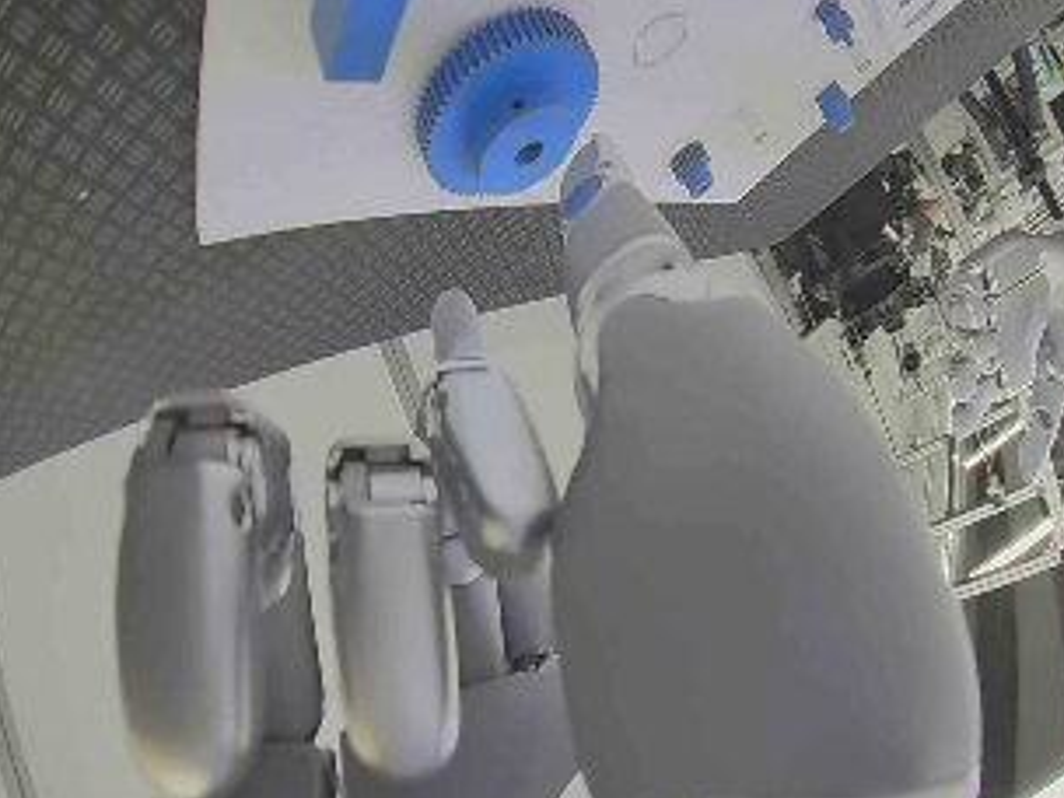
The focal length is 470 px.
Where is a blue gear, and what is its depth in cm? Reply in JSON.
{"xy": [502, 110], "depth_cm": 12.5}
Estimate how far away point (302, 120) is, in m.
0.106
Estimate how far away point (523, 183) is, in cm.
15.5
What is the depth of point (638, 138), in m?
0.222
